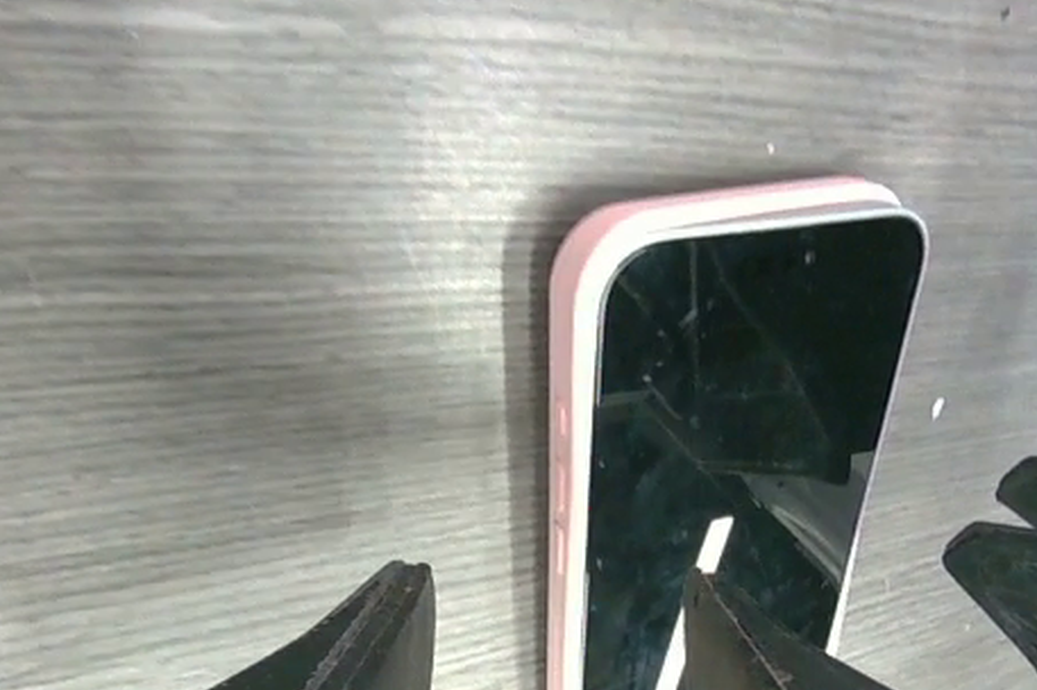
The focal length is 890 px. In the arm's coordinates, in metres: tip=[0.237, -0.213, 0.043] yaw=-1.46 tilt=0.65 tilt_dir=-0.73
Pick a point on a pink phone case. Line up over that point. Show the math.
Pink phone case: pixel (611, 234)
Going straight down, the gripper lands at: (476, 510)
Gap right in the image ≈ 0.021 m
Gap up in the image ≈ 0.053 m
Image right, in the arm's axes = (cos(yaw), sin(yaw)) = (cos(-1.46), sin(-1.46)) = (0.111, -0.994)
Image up, in the arm's axes = (-sin(yaw), cos(yaw)) = (0.994, 0.111)
Move = gap right · image right + gap up · image up = 0.021 · (0.111, -0.994) + 0.053 · (0.994, 0.111) = (0.055, -0.015) m
Goal = tip + move = (0.237, -0.213) + (0.055, -0.015) = (0.292, -0.228) m
Length of the move = √(0.055² + (-0.015)²) = 0.057 m
Lined up already (within 0.02 m)? 0.057 ≥ 0.02, so no
